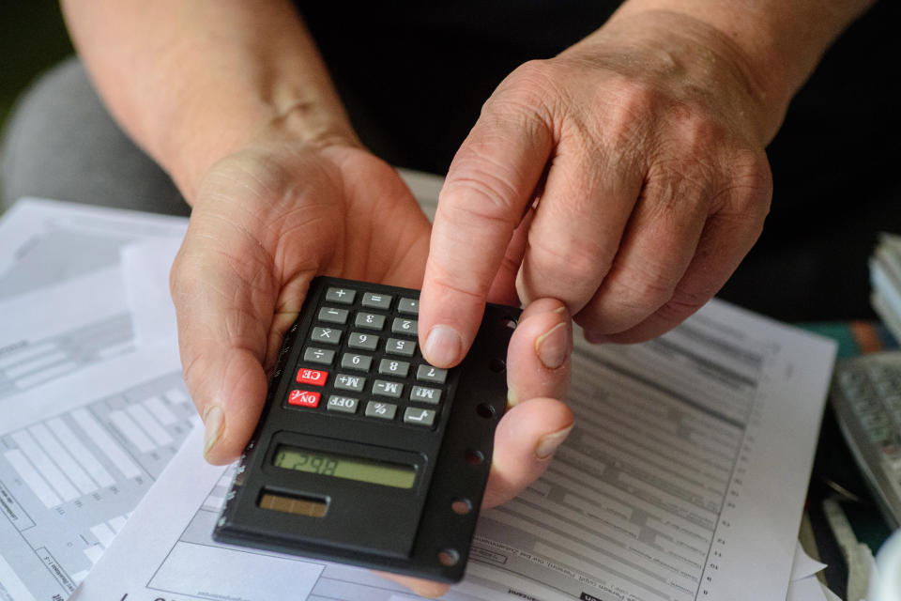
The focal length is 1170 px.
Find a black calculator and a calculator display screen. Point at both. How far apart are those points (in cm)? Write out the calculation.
Black calculator: pixel (371, 438), depth ≈ 38.5 cm
Calculator display screen: pixel (345, 467), depth ≈ 37.8 cm
Difference across the image ≈ 1.2 cm
Depth difference = 38.5 - 37.8 = 0.7 cm
Total distance = sqrt(difference across the image^2 + depth difference^2) = sqrt(1.2^2 + 0.7^2) = 1.4 cm
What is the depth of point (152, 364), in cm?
48.4
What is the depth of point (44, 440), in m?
0.444
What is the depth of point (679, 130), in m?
0.403
